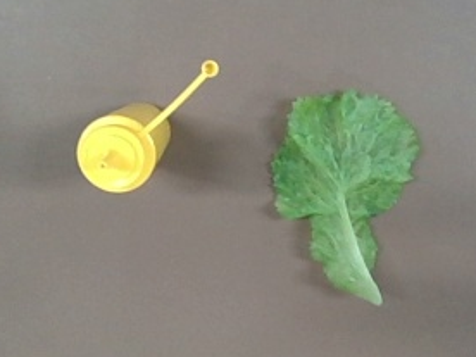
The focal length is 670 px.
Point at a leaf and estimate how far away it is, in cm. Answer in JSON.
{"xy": [340, 168], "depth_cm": 53.1}
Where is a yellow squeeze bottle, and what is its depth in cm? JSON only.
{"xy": [119, 150], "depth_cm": 39.5}
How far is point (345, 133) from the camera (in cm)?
53.1
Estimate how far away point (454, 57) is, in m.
0.536
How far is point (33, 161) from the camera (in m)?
0.547
